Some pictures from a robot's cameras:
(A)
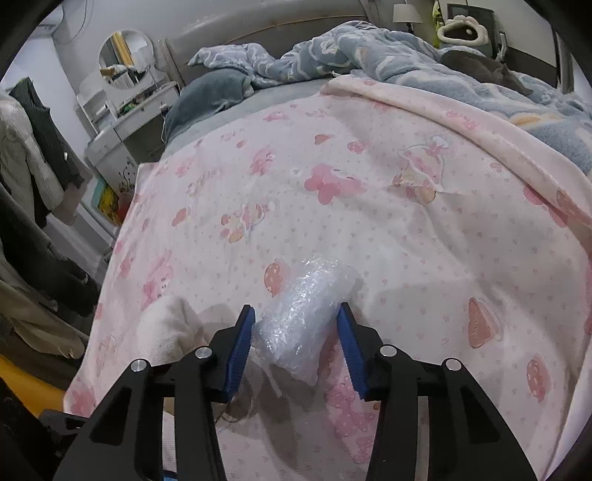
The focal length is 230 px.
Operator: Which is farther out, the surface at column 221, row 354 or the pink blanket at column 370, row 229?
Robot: The pink blanket at column 370, row 229 is the farther one.
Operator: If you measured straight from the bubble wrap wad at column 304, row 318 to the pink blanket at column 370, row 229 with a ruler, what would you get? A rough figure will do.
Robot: 3 inches
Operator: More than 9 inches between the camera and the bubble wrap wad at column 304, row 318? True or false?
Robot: False
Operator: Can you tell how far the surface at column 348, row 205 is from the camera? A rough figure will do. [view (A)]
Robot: Somewhere near 7 inches.
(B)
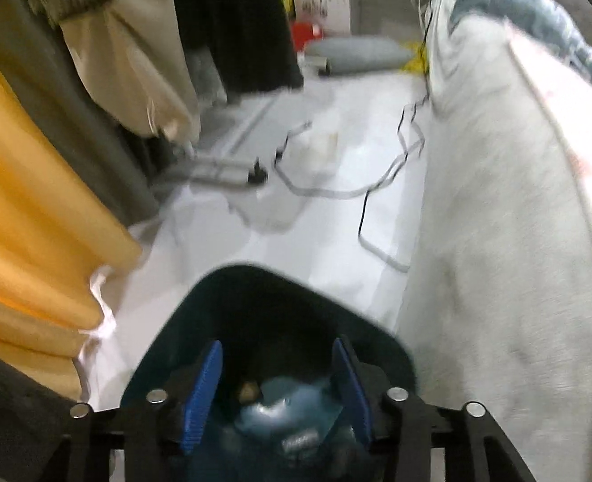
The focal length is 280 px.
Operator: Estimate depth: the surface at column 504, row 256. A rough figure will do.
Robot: The depth is 6 inches.
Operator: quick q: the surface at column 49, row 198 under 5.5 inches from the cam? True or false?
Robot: False
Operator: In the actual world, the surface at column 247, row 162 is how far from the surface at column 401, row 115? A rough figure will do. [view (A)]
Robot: 8 inches or so.
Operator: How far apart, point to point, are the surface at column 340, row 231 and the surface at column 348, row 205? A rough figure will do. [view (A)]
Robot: Best guess: 1 inch.
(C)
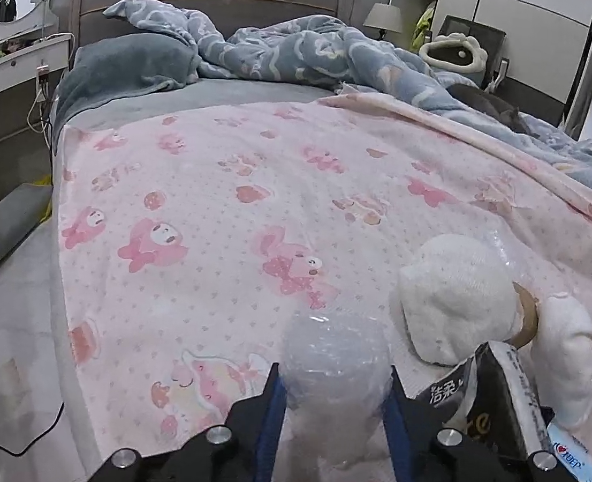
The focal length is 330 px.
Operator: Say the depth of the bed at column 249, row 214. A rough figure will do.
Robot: About 10 inches from the camera.
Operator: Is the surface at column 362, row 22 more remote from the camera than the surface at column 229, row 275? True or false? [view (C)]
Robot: True
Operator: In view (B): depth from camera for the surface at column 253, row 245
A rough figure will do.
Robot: It's about 23 inches away.
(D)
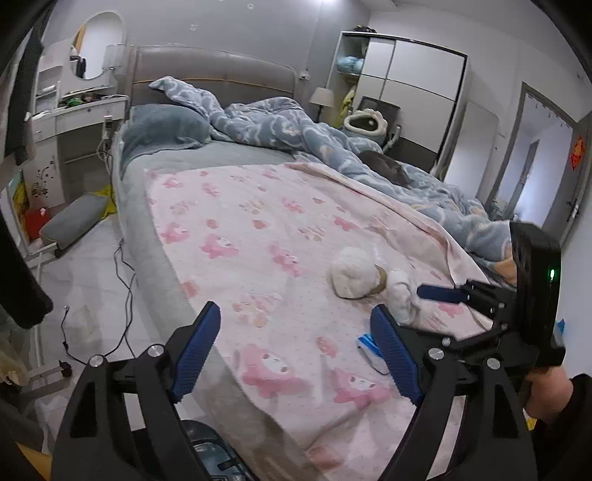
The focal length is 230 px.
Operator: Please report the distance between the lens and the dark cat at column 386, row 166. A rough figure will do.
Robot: 35 inches, roughly.
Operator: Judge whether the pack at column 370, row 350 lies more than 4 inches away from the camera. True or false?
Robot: True
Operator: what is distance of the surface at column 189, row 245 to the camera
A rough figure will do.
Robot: The camera is 13 inches from the surface at column 189, row 245.
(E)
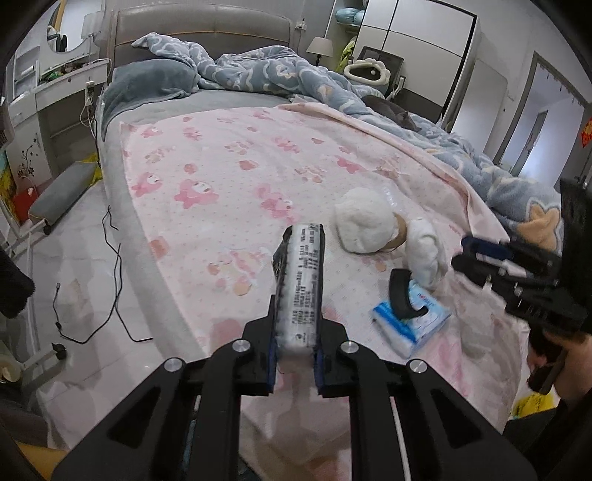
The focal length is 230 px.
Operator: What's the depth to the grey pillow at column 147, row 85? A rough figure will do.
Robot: Roughly 22 inches from the viewpoint.
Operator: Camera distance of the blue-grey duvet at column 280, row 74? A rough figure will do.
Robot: Roughly 27 inches.
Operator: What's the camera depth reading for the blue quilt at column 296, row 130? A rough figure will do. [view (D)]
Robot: The depth is 33 inches.
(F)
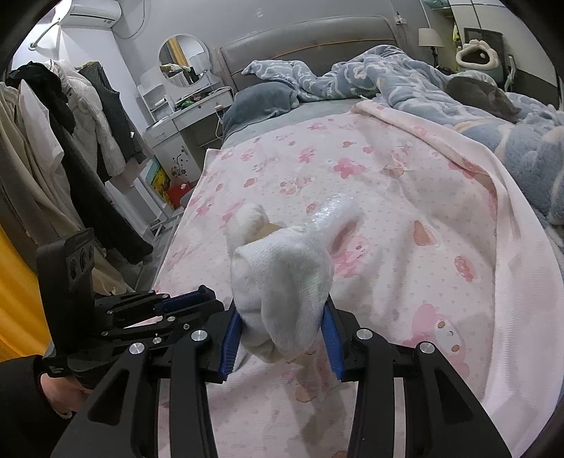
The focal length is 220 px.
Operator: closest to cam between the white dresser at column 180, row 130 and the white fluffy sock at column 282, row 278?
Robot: Looks like the white fluffy sock.
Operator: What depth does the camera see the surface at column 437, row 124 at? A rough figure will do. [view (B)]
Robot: I'd say 21 inches.
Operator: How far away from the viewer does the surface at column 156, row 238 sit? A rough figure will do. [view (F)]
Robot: Roughly 52 inches.
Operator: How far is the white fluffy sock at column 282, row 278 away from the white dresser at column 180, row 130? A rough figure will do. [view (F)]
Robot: It comes to 68 inches.
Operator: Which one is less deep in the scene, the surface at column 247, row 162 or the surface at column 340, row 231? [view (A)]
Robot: That's the surface at column 340, row 231.
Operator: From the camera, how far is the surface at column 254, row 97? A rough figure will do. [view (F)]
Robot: It's roughly 35 inches from the lens.
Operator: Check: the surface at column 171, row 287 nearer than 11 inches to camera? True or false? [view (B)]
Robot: False
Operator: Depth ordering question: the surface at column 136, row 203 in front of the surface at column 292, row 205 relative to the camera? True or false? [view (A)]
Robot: False
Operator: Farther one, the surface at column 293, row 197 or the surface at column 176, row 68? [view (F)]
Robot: The surface at column 176, row 68 is the farther one.
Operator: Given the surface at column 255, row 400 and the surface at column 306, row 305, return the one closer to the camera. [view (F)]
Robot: The surface at column 306, row 305.
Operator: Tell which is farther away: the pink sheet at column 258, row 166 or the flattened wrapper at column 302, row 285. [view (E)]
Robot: Probably the pink sheet.
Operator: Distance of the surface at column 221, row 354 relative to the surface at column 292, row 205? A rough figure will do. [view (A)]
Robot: 6 inches or so.
